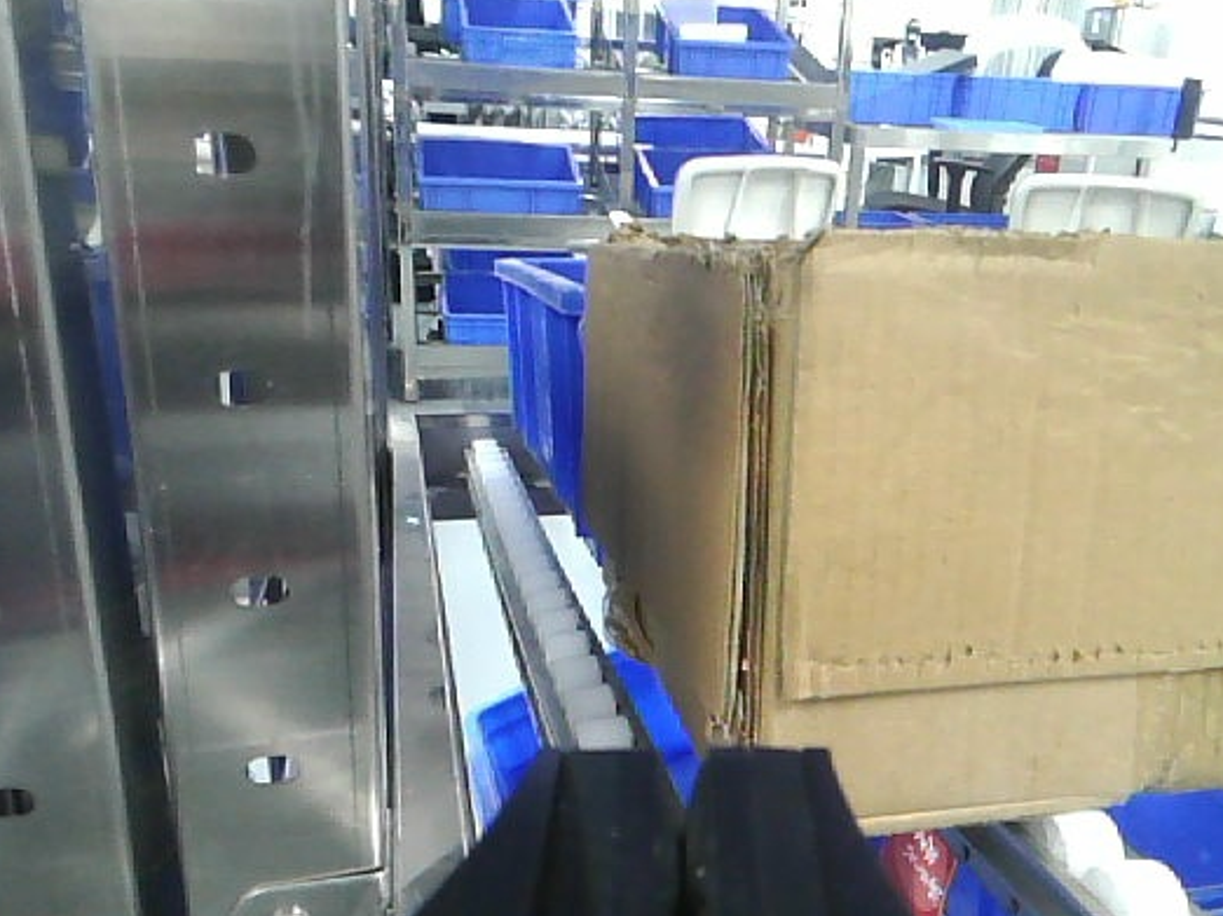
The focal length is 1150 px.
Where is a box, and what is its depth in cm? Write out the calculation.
Location: (1032, 523)
Opposite edges: (1009, 235), (1009, 816)
Apparent size = 816 - 235 = 581 px
True size ≈ 19.0 cm
Depth = focal length · true size / apparent size = 1150 · 19.0 / 581 = 37.6 cm
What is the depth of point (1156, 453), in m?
0.359
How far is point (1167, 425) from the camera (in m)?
0.358
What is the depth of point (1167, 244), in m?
0.345
